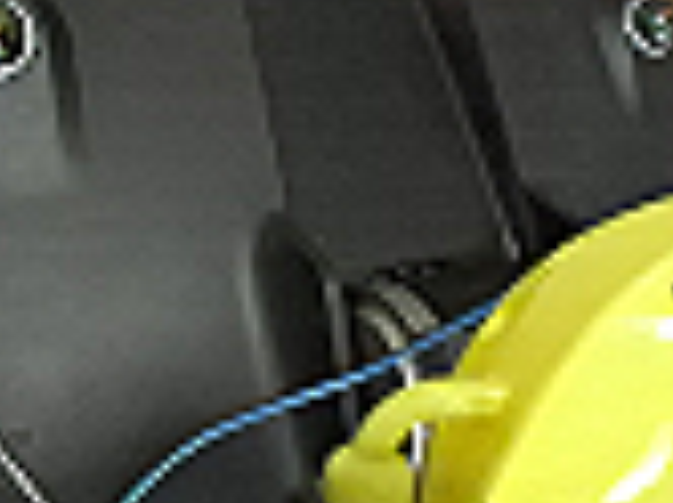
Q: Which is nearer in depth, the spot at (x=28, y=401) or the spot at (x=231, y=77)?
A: the spot at (x=28, y=401)
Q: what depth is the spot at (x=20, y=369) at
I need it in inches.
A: 15.5 inches
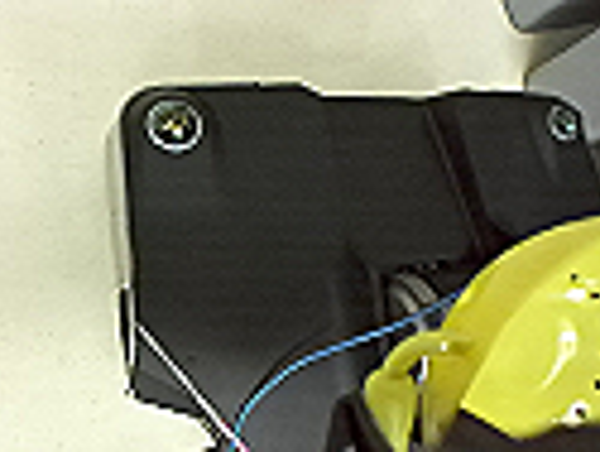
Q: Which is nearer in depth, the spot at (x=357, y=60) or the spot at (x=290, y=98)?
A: the spot at (x=290, y=98)
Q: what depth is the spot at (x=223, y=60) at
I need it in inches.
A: 31.5 inches
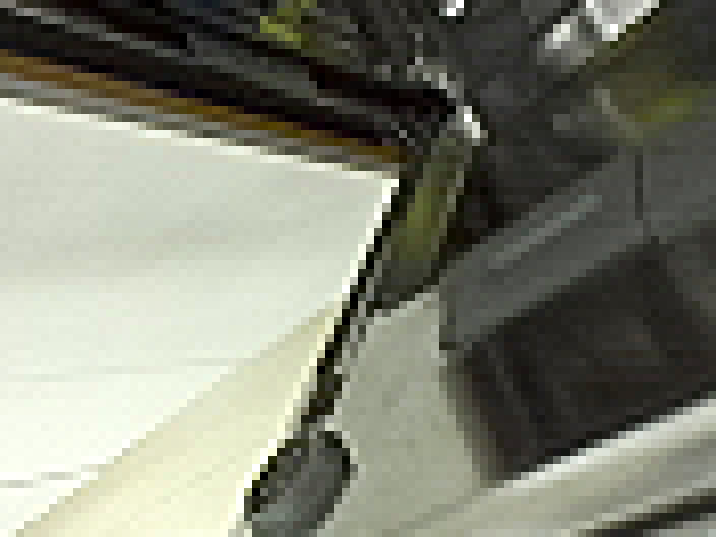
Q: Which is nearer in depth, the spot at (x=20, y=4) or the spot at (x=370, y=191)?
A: the spot at (x=20, y=4)
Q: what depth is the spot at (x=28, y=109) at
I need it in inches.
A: 17.1 inches
